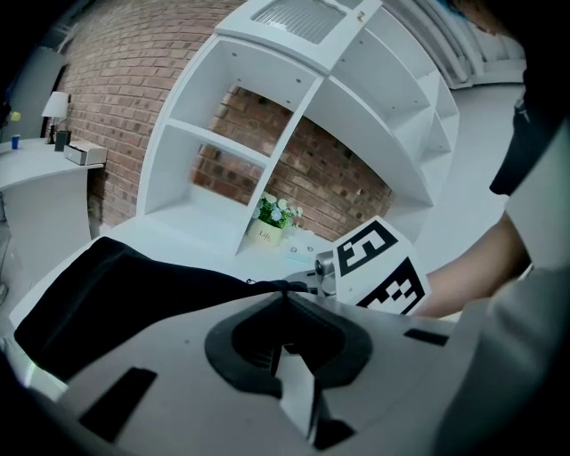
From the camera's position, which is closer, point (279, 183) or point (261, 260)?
point (261, 260)

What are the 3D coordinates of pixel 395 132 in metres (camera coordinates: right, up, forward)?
(0.490, 0.416, 0.414)

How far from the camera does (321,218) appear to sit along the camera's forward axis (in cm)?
69.3

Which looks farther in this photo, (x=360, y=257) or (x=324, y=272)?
(x=324, y=272)

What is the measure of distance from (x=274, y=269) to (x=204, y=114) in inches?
20.97

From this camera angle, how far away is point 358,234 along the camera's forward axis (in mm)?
123

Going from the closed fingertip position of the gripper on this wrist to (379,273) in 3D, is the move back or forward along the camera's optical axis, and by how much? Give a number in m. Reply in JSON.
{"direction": "back", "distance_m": 0.035}

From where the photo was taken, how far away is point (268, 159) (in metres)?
0.27

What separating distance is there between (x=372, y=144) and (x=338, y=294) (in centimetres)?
52.3

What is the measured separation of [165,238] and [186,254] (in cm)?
7.0

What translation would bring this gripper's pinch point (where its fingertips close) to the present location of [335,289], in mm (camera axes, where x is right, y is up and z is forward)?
(41, -6, 7)

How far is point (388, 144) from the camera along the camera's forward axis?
1.059 feet

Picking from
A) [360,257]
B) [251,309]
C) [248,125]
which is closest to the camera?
[251,309]

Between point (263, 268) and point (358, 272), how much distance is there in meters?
0.31

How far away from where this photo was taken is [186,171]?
39.8cm

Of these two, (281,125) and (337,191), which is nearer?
(281,125)

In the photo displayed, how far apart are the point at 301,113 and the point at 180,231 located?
411 millimetres

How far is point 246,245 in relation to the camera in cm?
41.8

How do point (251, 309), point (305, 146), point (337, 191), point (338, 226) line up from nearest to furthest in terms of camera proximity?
point (251, 309)
point (305, 146)
point (337, 191)
point (338, 226)

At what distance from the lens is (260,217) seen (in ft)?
1.52

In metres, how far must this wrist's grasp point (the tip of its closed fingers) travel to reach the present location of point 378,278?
0.07

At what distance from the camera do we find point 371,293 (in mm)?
73

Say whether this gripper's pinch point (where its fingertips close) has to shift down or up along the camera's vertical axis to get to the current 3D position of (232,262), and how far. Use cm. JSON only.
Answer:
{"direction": "down", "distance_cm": 3.7}

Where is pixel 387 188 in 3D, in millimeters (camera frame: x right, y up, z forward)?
(639, 238, 693)

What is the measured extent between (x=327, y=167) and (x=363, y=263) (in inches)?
23.95

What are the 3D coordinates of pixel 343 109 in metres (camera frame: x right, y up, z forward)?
(0.169, 0.337, 0.293)

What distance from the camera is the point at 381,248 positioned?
3.37 inches
